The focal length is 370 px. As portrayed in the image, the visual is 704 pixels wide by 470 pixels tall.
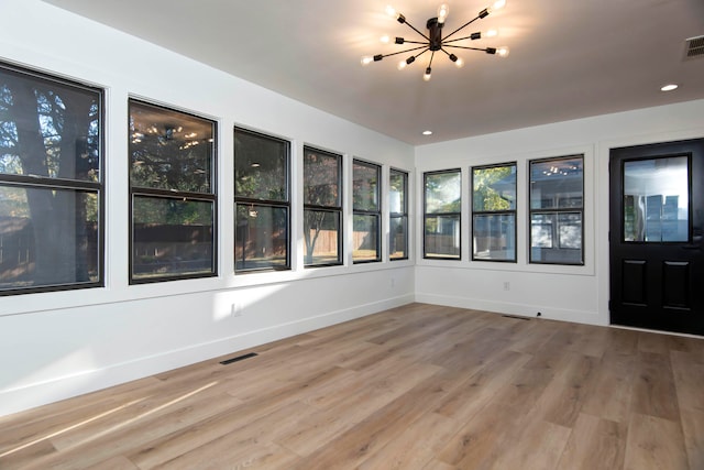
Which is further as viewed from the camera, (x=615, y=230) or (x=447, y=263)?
(x=447, y=263)

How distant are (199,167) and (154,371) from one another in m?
1.82

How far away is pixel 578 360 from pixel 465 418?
180 centimetres

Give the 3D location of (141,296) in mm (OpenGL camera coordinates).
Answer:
(-1707, -499, -2992)

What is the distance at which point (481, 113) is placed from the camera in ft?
15.6

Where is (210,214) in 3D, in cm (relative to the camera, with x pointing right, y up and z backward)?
(-135, 20, -353)

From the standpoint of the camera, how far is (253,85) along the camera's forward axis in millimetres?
3848

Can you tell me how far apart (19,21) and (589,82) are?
4.78 m

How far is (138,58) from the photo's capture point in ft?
9.84

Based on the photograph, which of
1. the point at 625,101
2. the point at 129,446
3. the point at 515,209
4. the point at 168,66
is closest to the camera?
the point at 129,446

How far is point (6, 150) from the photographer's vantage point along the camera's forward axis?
2439mm

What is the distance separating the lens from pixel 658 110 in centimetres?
452

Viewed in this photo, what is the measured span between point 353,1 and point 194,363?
126 inches

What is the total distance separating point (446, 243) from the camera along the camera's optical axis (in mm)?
6254

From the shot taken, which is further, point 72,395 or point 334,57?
point 334,57

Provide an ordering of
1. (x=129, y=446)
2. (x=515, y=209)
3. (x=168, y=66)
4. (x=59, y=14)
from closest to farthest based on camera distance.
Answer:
(x=129, y=446) < (x=59, y=14) < (x=168, y=66) < (x=515, y=209)

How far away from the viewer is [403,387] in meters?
2.88

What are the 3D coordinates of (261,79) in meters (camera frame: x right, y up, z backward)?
(-0.92, 1.57, -3.75)

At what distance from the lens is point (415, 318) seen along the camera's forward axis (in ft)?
17.1

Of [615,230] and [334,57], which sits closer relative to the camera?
[334,57]

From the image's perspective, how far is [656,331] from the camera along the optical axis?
14.9 ft

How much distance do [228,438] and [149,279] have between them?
5.16ft

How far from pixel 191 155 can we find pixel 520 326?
4358 mm
